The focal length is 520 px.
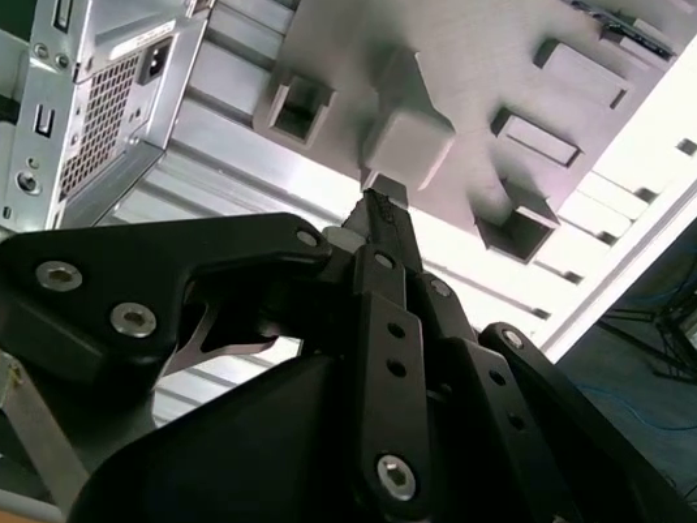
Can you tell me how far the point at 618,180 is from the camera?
35.9 cm

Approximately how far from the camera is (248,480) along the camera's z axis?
63 millimetres

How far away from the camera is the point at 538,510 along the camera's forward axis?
6.9 cm

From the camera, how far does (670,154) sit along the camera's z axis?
34.7 cm

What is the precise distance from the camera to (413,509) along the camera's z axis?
0.06 meters

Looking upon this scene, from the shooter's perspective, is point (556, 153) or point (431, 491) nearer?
point (431, 491)

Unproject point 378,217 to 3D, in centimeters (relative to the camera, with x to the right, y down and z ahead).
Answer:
(0.9, -1.3, 15.5)

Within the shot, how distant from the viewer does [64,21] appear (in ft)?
0.51

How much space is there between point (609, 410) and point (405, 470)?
1864mm

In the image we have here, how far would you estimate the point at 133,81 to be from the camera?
0.27 meters

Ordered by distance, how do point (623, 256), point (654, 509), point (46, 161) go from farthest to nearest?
point (623, 256)
point (46, 161)
point (654, 509)

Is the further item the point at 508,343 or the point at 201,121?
the point at 201,121

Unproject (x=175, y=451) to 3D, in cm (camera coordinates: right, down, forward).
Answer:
(-2.1, 2.3, 6.2)

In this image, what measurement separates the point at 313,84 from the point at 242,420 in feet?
0.92

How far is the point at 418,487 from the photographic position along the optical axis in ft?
0.22

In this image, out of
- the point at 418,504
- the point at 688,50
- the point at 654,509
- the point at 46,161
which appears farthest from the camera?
the point at 688,50

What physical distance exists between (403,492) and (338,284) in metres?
0.06

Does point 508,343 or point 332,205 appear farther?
point 332,205

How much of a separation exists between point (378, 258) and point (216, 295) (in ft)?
0.14

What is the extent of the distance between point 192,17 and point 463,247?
239 mm

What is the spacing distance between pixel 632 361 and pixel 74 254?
174.9 cm

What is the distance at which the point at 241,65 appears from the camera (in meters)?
0.32

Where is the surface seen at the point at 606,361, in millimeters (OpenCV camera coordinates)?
(774, 301, 1553)
